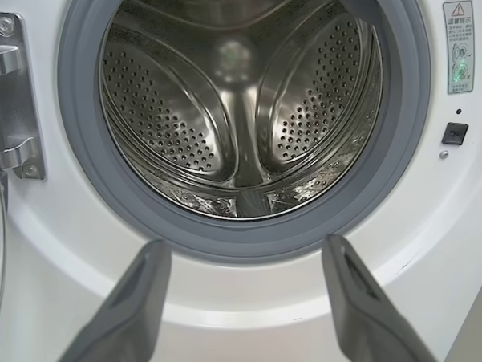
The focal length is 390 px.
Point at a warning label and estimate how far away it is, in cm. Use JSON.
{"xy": [459, 25], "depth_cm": 33.7}
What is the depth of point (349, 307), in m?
0.08
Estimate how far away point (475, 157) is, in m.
0.40
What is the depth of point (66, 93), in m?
0.33
